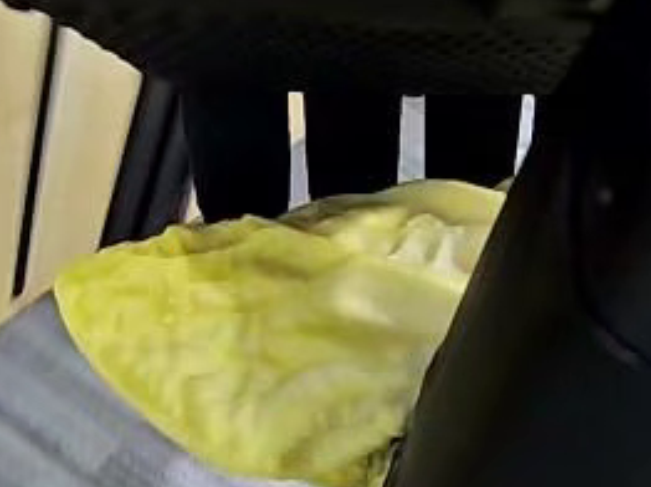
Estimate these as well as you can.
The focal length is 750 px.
the spot at (x=222, y=366) camera depth: 0.100 m
more distant: the spot at (x=185, y=373) or the spot at (x=11, y=391): the spot at (x=11, y=391)
the spot at (x=55, y=391) depth value: 0.799 m
sensor-to-spot at (x=523, y=33) distance: 0.069 m
distance from camera to the spot at (x=254, y=48): 0.081 m
camera depth of the spot at (x=314, y=403): 0.095 m
